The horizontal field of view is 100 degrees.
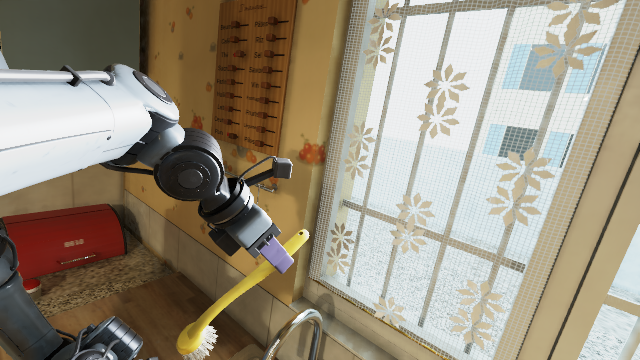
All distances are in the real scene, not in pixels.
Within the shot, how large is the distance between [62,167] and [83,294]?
4.020 feet

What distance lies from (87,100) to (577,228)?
676 millimetres

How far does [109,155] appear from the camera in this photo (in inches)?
9.11

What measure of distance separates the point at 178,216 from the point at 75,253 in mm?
465

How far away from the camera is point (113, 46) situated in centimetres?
109.9

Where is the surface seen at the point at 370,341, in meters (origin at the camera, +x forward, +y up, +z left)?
(0.729, -0.433, -0.135)

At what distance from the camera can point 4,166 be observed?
5.35 inches

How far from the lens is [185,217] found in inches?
46.01

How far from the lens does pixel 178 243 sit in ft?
4.001

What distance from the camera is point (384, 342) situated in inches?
27.77

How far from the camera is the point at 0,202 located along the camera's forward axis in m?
1.182

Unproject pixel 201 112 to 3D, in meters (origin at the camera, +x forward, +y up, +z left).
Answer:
(1.024, 0.254, 0.446)

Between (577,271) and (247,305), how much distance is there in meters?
0.896

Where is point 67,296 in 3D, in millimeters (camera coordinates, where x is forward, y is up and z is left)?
(1029, -441, 955)

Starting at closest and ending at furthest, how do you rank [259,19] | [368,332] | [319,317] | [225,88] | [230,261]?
1. [319,317]
2. [368,332]
3. [259,19]
4. [225,88]
5. [230,261]

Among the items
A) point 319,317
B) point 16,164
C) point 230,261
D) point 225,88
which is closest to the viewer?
point 16,164

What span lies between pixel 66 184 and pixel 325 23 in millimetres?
1489

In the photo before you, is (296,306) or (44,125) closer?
(44,125)

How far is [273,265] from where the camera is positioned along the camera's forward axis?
407mm

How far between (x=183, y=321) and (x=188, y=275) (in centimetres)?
25.7

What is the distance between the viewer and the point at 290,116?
0.762 metres

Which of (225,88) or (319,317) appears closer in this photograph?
(319,317)

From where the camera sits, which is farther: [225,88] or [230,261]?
[230,261]
